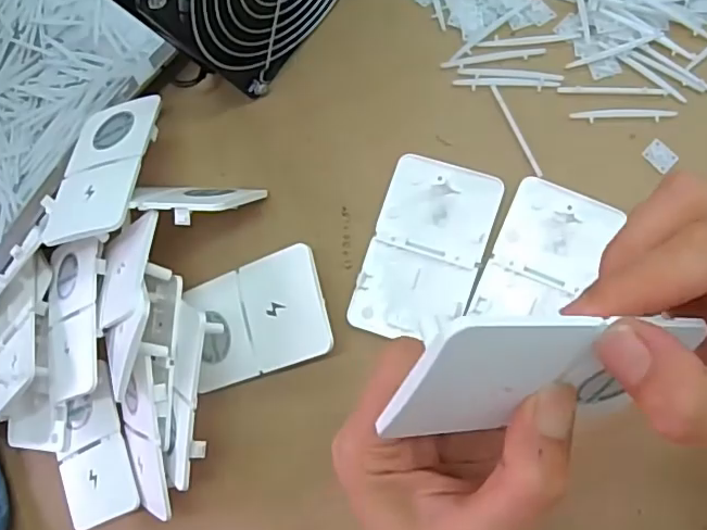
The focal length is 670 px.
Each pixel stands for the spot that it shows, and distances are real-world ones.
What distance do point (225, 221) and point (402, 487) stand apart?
20.1 centimetres

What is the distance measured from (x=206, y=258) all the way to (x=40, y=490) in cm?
18.4

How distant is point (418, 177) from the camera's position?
319 mm

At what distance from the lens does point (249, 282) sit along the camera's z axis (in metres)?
0.324

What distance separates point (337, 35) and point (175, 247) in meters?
0.141

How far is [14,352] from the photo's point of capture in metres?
0.336

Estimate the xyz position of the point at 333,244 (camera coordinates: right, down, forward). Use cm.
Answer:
(-1.0, -1.0, 32.8)

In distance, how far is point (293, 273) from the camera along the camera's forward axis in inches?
12.26

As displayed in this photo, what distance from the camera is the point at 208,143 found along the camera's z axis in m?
0.359

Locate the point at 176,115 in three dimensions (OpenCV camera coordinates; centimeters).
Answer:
(-10.2, -8.7, 36.7)

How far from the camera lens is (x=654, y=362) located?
14.5 centimetres

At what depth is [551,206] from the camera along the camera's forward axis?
29.8 cm

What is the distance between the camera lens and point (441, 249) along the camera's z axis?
30.8 cm

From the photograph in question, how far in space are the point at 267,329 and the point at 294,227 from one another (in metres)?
0.054

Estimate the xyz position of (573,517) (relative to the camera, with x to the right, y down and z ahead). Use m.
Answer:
(0.099, 0.115, 0.277)

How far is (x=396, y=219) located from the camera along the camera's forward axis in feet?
1.043
